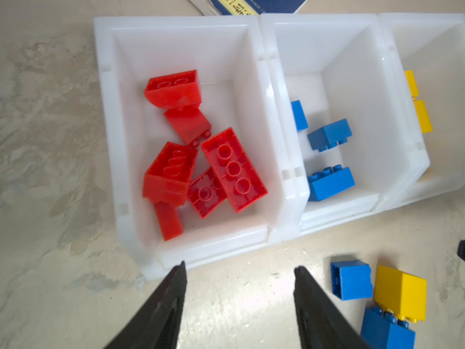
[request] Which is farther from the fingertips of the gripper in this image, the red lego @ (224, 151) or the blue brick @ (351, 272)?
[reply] the blue brick
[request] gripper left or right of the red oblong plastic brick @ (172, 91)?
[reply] right
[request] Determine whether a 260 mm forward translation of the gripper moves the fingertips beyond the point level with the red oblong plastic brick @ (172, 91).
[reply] yes
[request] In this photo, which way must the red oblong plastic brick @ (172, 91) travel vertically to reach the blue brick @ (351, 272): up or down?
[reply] down
